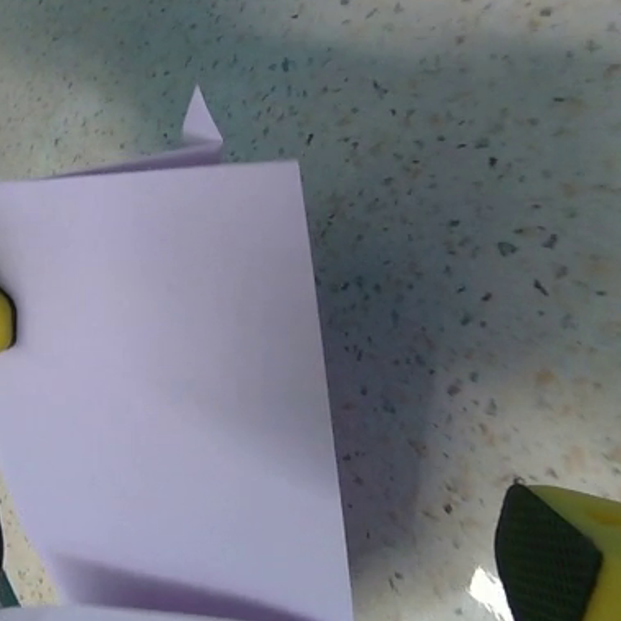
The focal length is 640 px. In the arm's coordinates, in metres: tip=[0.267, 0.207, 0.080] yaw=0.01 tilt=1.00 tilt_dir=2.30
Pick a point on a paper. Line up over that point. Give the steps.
Paper: at (154, 413)
Going straight down, the gripper lands at: (482, 484)
Gap right in the picture: about -0.041 m
Gap up in the picture: about 0.016 m
Picture right, in the arm's axes = (cos(yaw), sin(yaw)) = (cos(0.01), sin(0.01)) = (1.000, 0.010)
Picture up, in the arm's axes = (-sin(yaw), cos(yaw)) = (-0.010, 1.000)
Move = gap right * picture right + gap up * picture up = -0.041 * (1.000, 0.010) + 0.016 * (-0.010, 1.000) = (-0.041, 0.016) m
Goal = tip + move = (0.267, 0.207) + (-0.041, 0.016) = (0.226, 0.223) m
Length of the move = sqrt((-0.041)^2 + 0.016^2) = 0.044 m
Lined up to begin with (within 0.02 m)? 0.044 >= 0.02, so no
